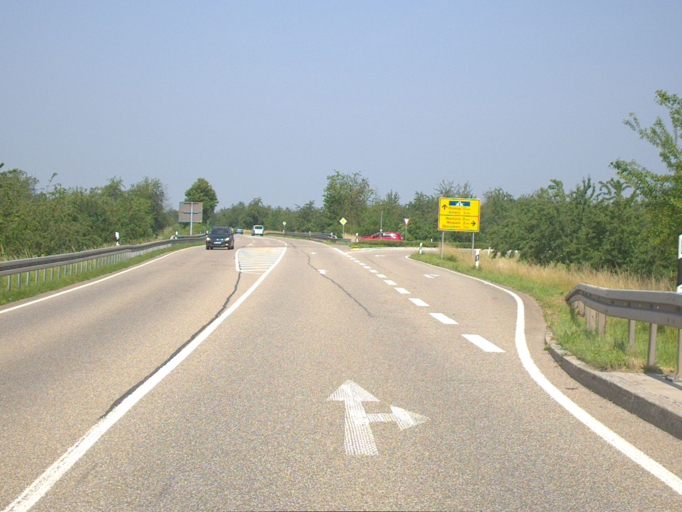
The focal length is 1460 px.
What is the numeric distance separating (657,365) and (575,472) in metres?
4.99

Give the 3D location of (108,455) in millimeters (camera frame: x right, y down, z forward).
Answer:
(-1486, 1261, 9319)

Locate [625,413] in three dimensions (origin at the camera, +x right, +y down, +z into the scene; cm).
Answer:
(234, 129, 1204)

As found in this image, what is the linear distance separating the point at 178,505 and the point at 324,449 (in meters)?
2.09

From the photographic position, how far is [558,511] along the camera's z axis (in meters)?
7.91

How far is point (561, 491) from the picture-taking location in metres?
8.41

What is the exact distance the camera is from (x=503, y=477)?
892 cm

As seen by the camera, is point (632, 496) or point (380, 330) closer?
point (632, 496)

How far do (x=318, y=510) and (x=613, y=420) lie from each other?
177 inches

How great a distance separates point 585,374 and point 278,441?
5.92 meters

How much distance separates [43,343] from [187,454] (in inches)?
346

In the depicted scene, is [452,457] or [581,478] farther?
[452,457]

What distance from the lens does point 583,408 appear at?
40.5 feet

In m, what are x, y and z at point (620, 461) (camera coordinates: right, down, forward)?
(1.82, 1.33, 9.52)

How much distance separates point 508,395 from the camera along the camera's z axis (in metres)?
13.3

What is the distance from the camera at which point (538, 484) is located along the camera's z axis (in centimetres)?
869

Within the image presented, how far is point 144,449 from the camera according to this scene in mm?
9615

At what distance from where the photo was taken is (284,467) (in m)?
9.08

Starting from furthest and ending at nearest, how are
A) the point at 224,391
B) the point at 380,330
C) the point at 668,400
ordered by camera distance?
the point at 380,330, the point at 224,391, the point at 668,400

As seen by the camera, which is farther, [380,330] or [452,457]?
[380,330]

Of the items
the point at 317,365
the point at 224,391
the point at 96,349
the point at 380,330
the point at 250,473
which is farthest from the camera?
the point at 380,330

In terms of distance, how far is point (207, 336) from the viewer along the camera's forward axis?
18.8 meters

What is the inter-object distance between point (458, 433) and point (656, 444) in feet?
4.66
